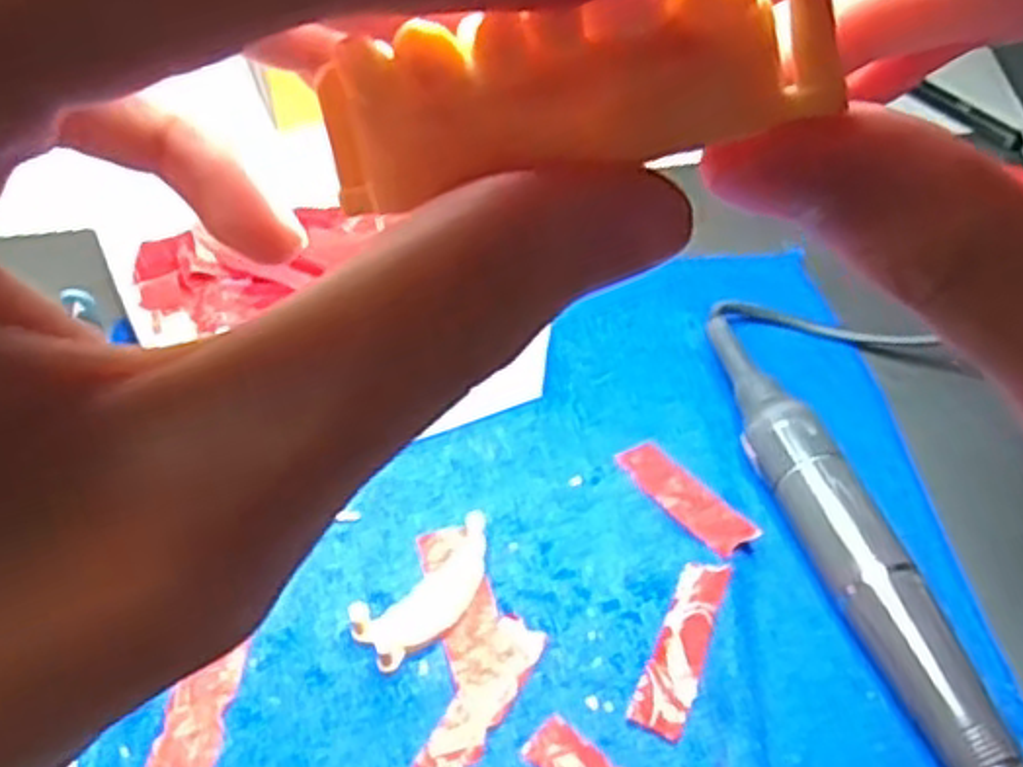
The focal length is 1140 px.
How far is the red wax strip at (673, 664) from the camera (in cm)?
35.2
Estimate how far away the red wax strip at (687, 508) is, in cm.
39.6
